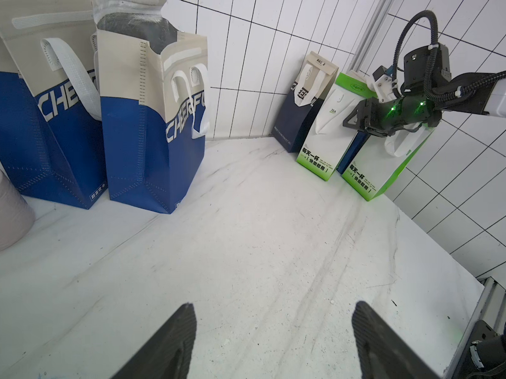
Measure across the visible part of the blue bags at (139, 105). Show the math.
Physical span ≈ 17.4 cm
Endpoints: (101, 108), (208, 102)
Span in the image = √((208 − 101)² + (108 − 102)²) = 107 px
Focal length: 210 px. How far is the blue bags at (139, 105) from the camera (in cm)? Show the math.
Depth = focal length × physical span / span in the image = 210 × 17.4 / 107 = 34.1 cm
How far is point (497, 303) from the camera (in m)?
0.543
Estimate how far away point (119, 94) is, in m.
0.293
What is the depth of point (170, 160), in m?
0.349
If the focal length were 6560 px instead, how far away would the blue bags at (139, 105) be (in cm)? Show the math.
Depth = focal length × physical span / span in the image = 6560 × 17.4 / 107 = 1066.8 cm
